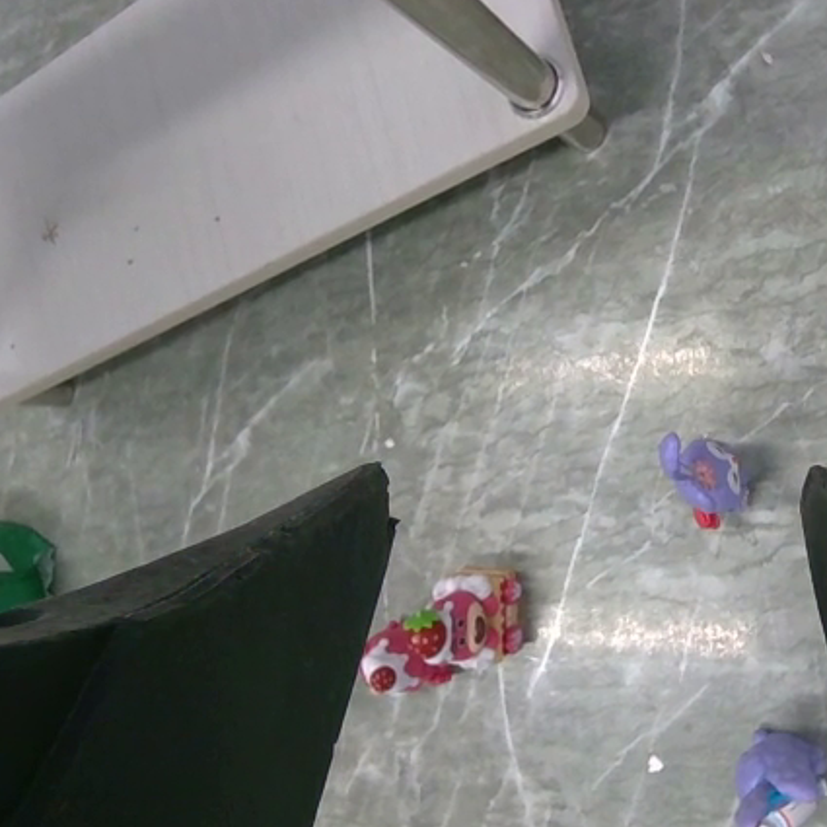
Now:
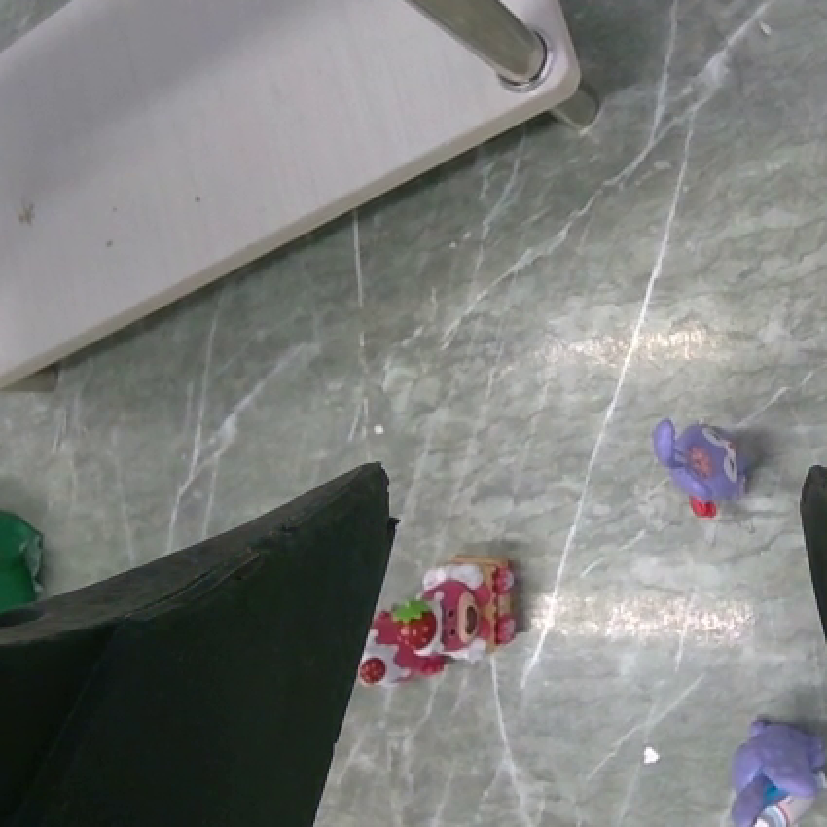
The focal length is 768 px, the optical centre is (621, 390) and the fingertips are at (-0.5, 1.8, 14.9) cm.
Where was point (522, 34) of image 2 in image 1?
[534, 63]
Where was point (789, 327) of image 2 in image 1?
[790, 345]
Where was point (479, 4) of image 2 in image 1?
[494, 35]
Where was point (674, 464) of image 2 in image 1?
[679, 476]
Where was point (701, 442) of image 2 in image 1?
[705, 455]
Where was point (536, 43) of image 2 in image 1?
[547, 72]
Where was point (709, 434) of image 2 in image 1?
[712, 448]
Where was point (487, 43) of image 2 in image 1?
[501, 72]
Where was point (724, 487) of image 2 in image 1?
[728, 499]
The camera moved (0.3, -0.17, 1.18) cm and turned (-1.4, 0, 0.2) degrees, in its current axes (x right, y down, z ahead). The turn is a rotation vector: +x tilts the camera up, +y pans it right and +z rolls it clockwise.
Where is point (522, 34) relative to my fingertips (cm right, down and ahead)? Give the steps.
Same point in image 1: (534, 63)
Lens distortion: small
Corrected for the turn = (534, 63) rotated by (1.4, 0, -0.2) degrees = (532, 41)
Shift in x = 532 - 522 = 10 px
Pixels from centre = 532 - 621 = -89 px
Depth = (focal length * move right - pixels from centre * move ahead) / shift = (768 * 0.3 - (-89) * 1.18) / 10 = (230.4 - (-105.02)) / 10 = 335.42 / 10 = 33.5 cm
Right of the camera: about -4.3 cm
Down from the camera: about -15.7 cm
Offset = (right, down, depth) - fingertips = (-4.3, -15.7, 33.5) - (-0.5, 1.8, 14.9) = (-3.8, -17.5, 18.6) cm
Between the fingers? no
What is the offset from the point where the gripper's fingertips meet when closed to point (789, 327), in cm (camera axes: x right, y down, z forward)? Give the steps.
Same point in image 1: (790, 345)
Lens distortion: small
Corrected for the turn = (790, 345) rotated by (1.4, 0, -0.2) degrees = (790, 326)
Shift in x = 790 - 789 = 1 px, too small to triangulate
Depth: about 38.3 cm
Right of the camera = (x - centre x) * depth / focal length = (789 - 621) * 38.3 / 768 = 8.4 cm
Down from the camera = (y - centre y) * depth / focal length = (327 - 390) * 38.3 / 768 = -3.1 cm
Offset = (right, down, depth) - fingertips = (8.4, -3.1, 38.3) - (-0.5, 1.8, 14.9) = (8.9, -4.9, 23.4) cm
Between the fingers? no
